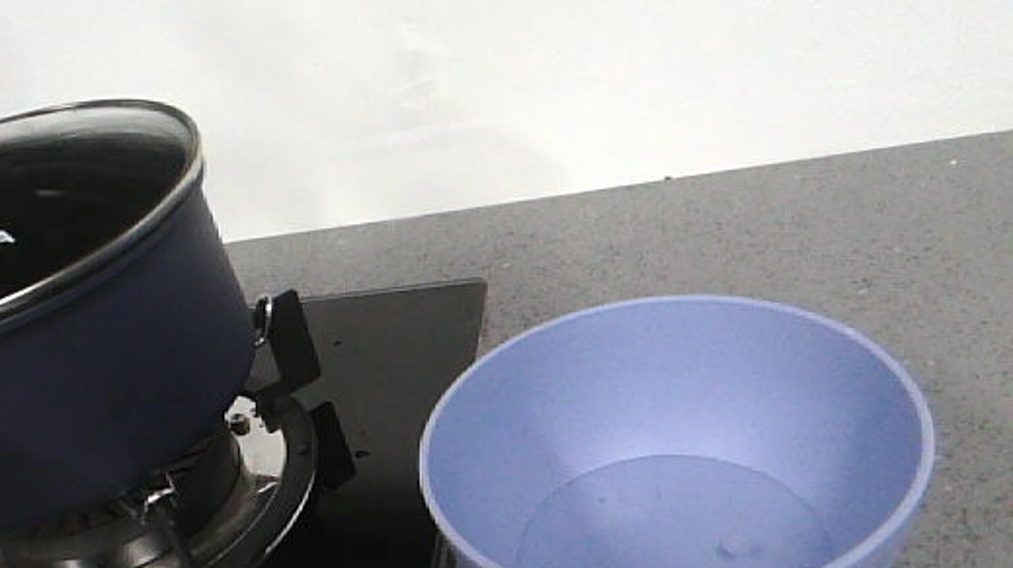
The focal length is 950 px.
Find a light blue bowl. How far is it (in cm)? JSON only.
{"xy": [697, 467], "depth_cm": 36.0}
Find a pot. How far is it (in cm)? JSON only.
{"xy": [26, 334], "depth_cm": 29.5}
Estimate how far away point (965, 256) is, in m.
0.448
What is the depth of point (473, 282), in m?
0.528
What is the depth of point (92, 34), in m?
0.577
